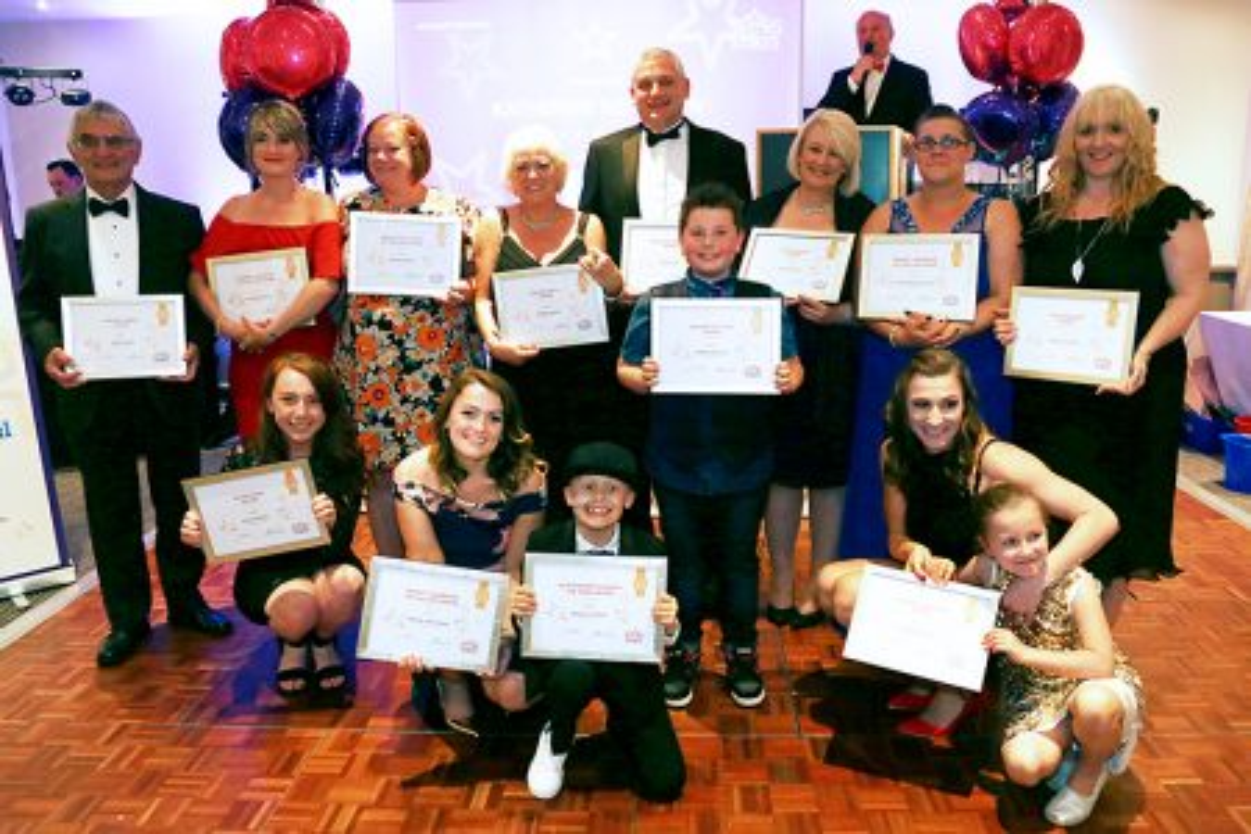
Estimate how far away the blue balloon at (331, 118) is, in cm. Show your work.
Opposite edges: (339, 78), (339, 170)
Actual size ≈ 40.3 cm
Size in the image = 170 − 78 = 92 px
Focal length ≈ 1070 px
Depth = focal length × actual size / size in the image = 1070 × 40.3 / 92 = 468.7 cm
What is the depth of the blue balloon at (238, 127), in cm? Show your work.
Opposite edges: (259, 88), (232, 163)
Actual size ≈ 34.4 cm
Size in the image = √((259 − 232)² + (163 − 88)²) = 80 px
Depth = focal length × actual size / size in the image = 1070 × 34.4 / 80 = 460.1 cm
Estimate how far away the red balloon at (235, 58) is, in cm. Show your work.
Opposite edges: (234, 19), (234, 91)
Actual size ≈ 32.0 cm
Size in the image = 91 − 19 = 72 px
Depth = focal length × actual size / size in the image = 1070 × 32.0 / 72 = 475.6 cm
